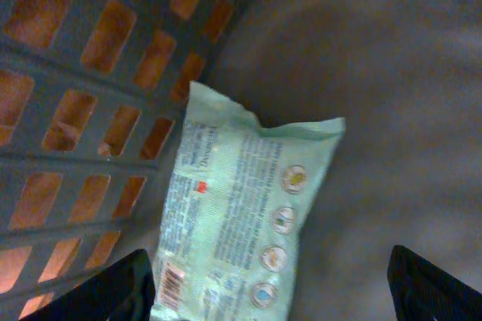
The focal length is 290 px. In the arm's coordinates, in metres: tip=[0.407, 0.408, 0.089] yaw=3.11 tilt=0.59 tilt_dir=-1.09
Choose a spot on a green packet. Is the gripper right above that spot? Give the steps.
Green packet: at (250, 168)
Spot straight below the gripper: (307, 231)
Offset right in the image ≈ -0.026 m
Offset up in the image ≈ 0.033 m
Image right, in the arm's axes = (cos(yaw), sin(yaw)) = (cos(3.11), sin(3.11)) = (-1.000, 0.032)
Image up, in the arm's axes = (-sin(yaw), cos(yaw)) = (-0.032, -1.000)
Move = offset right × image right + offset up × image up = -0.026 × (-1.000, 0.032) + 0.033 × (-0.032, -1.000) = (0.025, -0.034) m
Goal = tip + move = (0.407, 0.408) + (0.025, -0.034) = (0.432, 0.374) m
Length of the move = √(0.025² + (-0.034)²) = 0.042 m
Lined up (within 0.02 m)? 0.042 ≥ 0.02, so no
